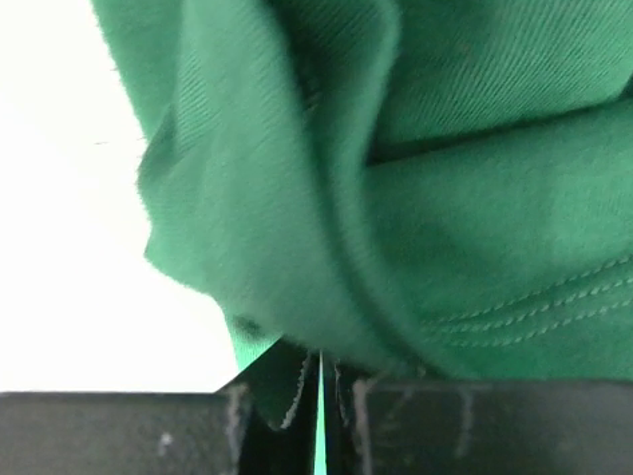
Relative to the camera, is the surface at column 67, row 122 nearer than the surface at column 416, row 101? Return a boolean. False
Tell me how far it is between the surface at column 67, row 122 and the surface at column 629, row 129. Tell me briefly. They're about 113 mm apart.
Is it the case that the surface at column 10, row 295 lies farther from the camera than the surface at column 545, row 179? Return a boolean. True
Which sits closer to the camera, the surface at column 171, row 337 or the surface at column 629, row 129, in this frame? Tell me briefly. Should be the surface at column 629, row 129.
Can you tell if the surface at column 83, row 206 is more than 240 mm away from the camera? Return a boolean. False
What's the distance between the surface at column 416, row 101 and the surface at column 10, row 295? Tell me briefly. That's roughly 147 mm.
